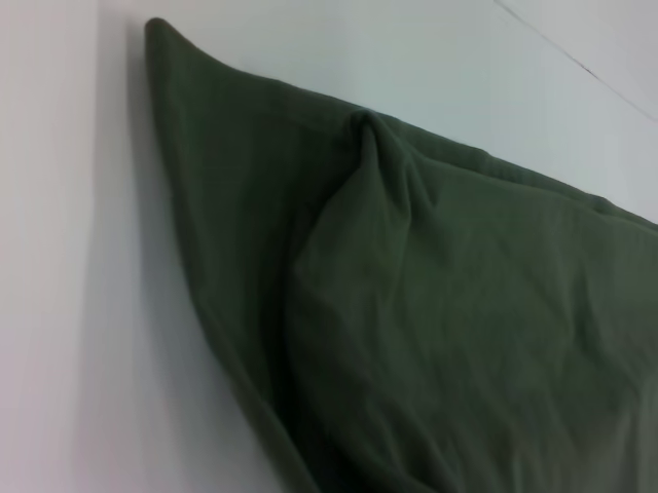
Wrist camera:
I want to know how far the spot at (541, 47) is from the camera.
0.467 m
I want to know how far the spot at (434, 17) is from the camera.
0.375 m
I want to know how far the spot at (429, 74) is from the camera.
0.355 m
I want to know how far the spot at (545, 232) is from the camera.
0.390 m
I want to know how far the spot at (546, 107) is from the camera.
0.446 m
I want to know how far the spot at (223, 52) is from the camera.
0.258 m
